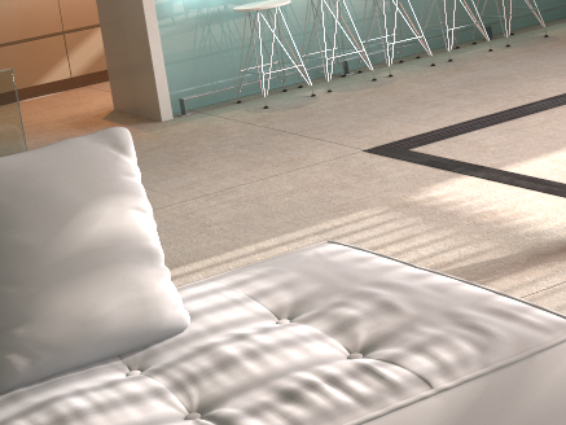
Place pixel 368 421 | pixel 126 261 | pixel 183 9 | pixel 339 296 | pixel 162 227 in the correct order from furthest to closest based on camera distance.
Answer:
pixel 183 9 → pixel 162 227 → pixel 339 296 → pixel 126 261 → pixel 368 421

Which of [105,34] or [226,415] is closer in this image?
[226,415]

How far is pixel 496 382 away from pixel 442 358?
4.3 inches

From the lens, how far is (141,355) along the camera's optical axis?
264cm

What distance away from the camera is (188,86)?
292 inches

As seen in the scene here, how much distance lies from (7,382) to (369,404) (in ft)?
2.61

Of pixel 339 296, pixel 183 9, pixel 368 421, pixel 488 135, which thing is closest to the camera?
pixel 368 421

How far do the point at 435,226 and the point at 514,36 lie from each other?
4.28 meters

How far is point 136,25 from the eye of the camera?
7.15 m

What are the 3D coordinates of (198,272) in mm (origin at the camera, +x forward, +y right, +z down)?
(4323, -314, 221)

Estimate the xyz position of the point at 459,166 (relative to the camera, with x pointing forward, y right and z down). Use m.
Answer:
(5.24, 0.78, -0.21)

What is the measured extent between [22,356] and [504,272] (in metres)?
1.92

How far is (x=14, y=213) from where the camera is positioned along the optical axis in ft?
8.23

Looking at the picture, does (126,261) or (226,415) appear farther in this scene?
(126,261)

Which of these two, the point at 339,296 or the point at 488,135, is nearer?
the point at 339,296

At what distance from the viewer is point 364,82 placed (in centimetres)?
752

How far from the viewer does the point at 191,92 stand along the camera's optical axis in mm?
7444

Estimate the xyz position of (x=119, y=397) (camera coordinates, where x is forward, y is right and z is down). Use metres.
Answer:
(2.38, -0.33, 0.37)

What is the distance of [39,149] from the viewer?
2.61 meters

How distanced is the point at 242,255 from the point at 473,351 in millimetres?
2126

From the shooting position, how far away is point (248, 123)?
267 inches

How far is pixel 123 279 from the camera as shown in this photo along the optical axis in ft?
8.49

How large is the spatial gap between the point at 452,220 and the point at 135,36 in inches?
131
